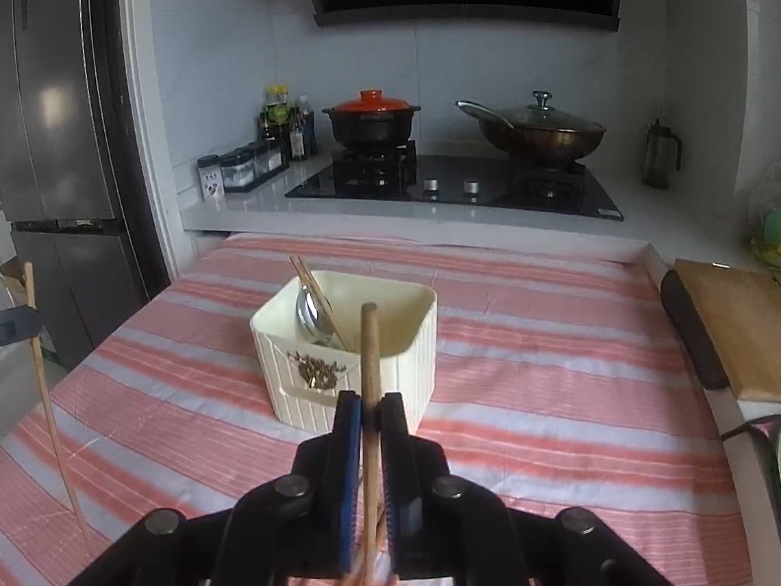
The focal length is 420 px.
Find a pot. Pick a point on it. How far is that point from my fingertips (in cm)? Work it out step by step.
Where the fingertips would meet: pixel (371, 406), depth ≈ 12.9 cm
Pot: pixel (373, 121), depth ≈ 95.1 cm
Ahead = object depth - fingertip depth = 95.1 - 12.9 = 82.2 cm
Right of the fingertips ≈ 1.2 cm
Down from the fingertips ≈ -44.0 cm
Straight-line distance = sqrt(ahead^2 + right^2 + down^2) = sqrt(82.2^2 + 1.2^2 + (-44.0)^2) = 93.2 cm
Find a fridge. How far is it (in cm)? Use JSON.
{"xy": [41, 93], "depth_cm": 82.9}
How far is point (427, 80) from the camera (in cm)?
116.1
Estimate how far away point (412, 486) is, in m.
0.08
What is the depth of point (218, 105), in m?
1.02
